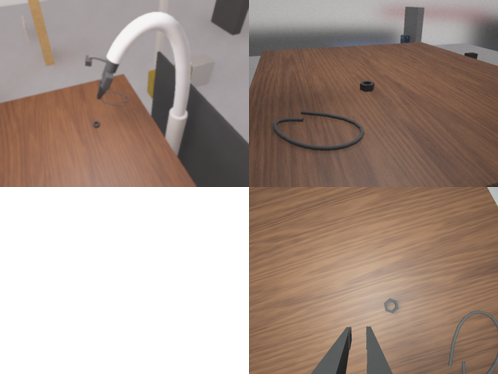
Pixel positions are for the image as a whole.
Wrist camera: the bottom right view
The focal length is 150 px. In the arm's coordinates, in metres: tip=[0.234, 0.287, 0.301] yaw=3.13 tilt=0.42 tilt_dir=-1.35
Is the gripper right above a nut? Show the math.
Nut: at (395, 304)
Spot straight below the gripper: (373, 317)
Error right in the picture ≈ 0.054 m
Error up in the picture ≈ 0.030 m
Picture right, in the arm's axes = (cos(yaw), sin(yaw)) = (cos(3.13), sin(3.13)) = (-1.000, 0.012)
Picture up, in the arm's axes = (-sin(yaw), cos(yaw)) = (-0.012, -1.000)
Move = error right × picture right + error up × picture up = 0.054 × (-1.000, 0.012) + 0.030 × (-0.012, -1.000) = (-0.054, -0.029) m
Target = tip + move = (0.234, 0.287) + (-0.054, -0.029) = (0.180, 0.258) m
Length of the move = √((-0.054)² + (-0.029)²) = 0.061 m
Lined up (within 0.02 m)? 0.061 ≥ 0.02, so no
